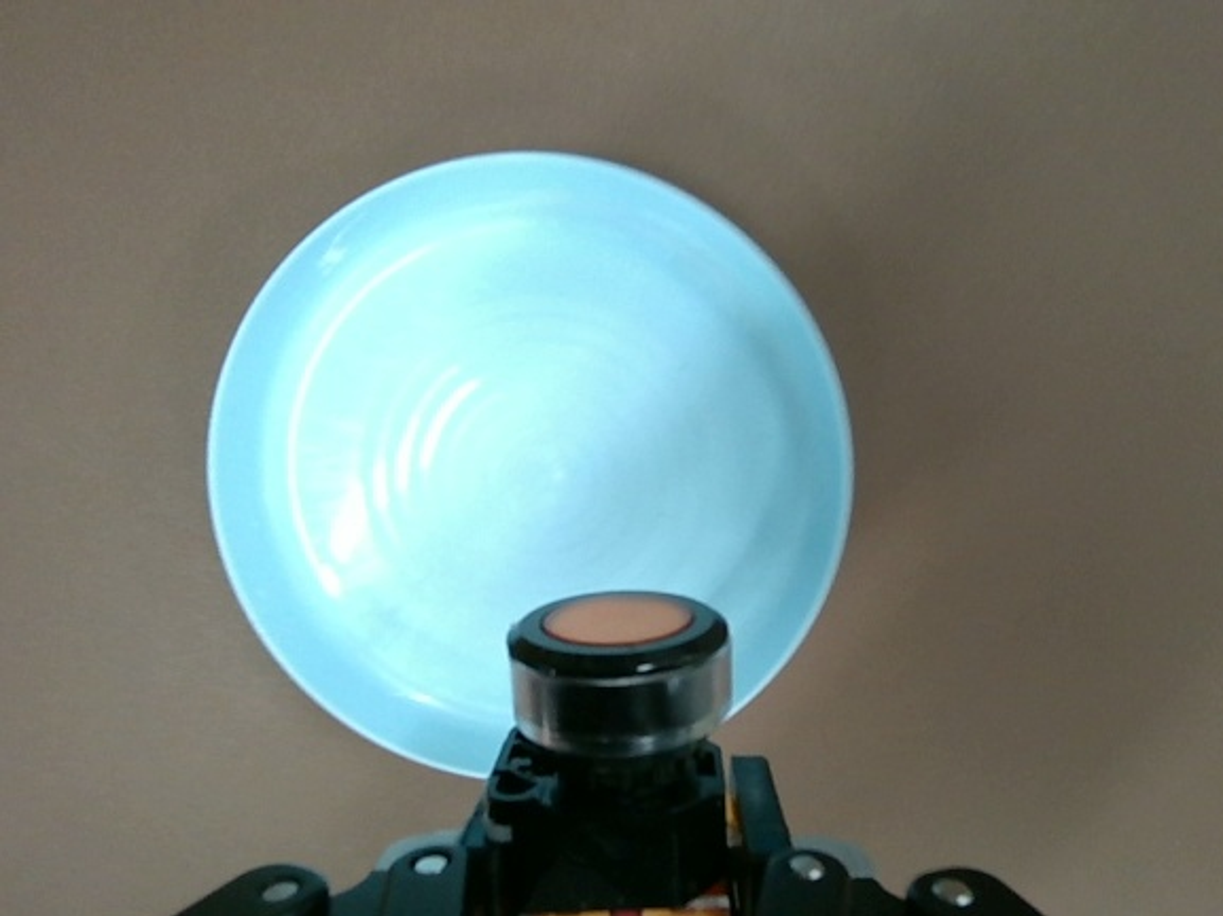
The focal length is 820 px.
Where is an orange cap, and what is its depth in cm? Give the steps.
Location: (622, 626)
Opposite edges: (545, 620), (692, 620)
Apparent size = 692 - 545 = 147 px
Actual size ≈ 2.3 cm
Distance from the camera = focal length * actual size / apparent size = 820 * 2.3 / 147 = 12.8 cm
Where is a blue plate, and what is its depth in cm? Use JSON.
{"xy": [530, 403], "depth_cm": 24.8}
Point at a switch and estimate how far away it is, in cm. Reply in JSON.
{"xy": [622, 673], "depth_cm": 11.5}
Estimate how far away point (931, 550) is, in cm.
27.9
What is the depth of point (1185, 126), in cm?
26.1
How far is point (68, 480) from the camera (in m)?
0.24
